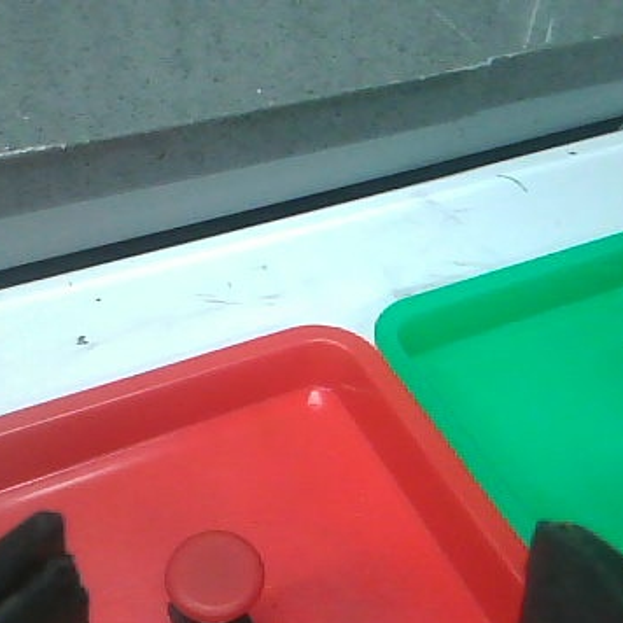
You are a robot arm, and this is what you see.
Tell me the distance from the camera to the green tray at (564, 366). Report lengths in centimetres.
approximately 52.6 centimetres
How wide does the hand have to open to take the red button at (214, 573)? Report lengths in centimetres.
approximately 3.6 centimetres
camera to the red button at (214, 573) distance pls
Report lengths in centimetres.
approximately 32.7 centimetres
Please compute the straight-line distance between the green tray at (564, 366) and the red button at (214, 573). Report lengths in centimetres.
approximately 28.8 centimetres
